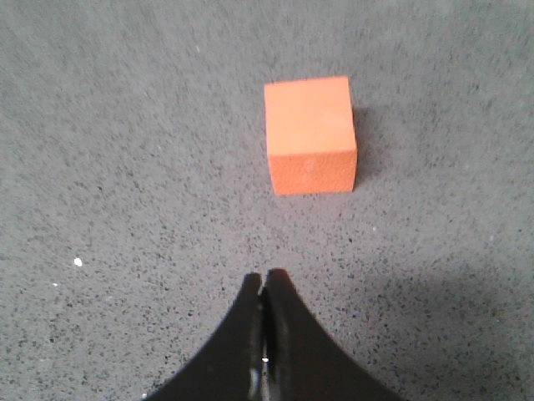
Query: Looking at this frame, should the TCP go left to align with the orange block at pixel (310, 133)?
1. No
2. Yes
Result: 1
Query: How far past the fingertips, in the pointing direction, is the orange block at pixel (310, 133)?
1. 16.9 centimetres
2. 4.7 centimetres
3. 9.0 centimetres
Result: 1
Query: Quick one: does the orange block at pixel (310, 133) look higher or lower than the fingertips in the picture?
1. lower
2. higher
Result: 2
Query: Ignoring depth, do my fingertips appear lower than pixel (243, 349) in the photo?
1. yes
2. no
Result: 2
